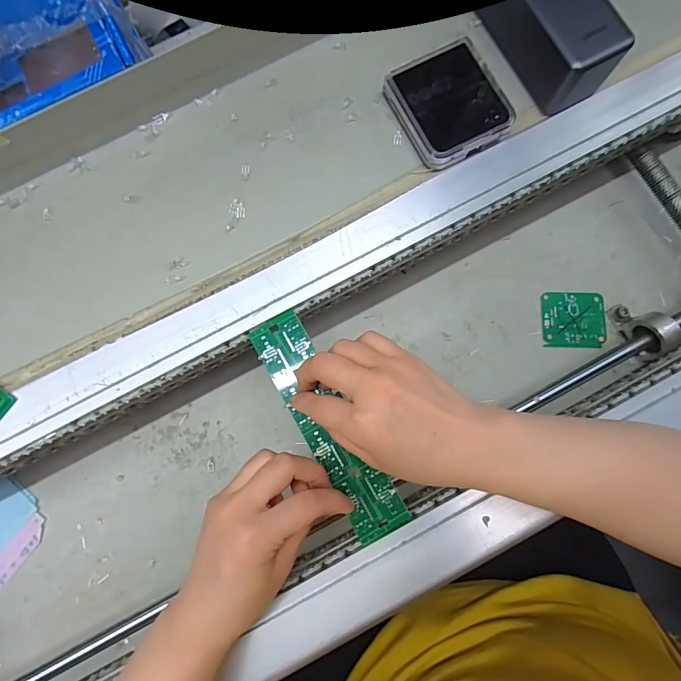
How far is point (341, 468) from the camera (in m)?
0.314
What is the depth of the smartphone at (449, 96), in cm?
33.1
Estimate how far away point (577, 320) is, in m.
0.426
